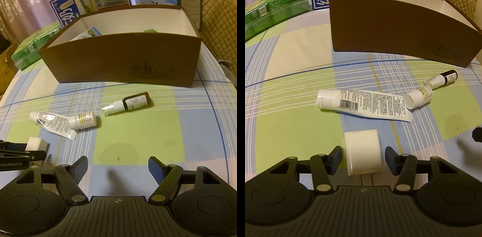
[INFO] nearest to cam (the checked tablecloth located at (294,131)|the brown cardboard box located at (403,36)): The checked tablecloth.
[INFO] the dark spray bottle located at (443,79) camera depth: 8.6 inches.
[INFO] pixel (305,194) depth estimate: 2.1 inches.
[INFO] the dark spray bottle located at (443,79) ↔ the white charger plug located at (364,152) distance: 7.8 inches.
